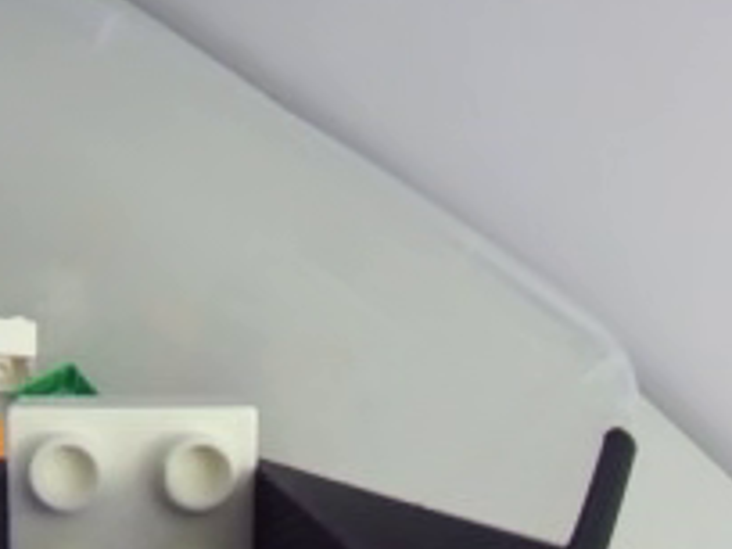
[request] Please compare the white duplo brick located at 130,525 and point 382,461 and say which is nearer to the camera.
[reply] the white duplo brick located at 130,525
[request] Please compare point 583,367 and point 665,102 and say which is nearer to the camera.
[reply] point 583,367
[request] Please compare point 77,364 and point 224,421 and say which is nearer to the camera.
[reply] point 224,421
[request] Please compare point 156,134 and point 586,278 and say which is nearer to the camera.
[reply] point 156,134
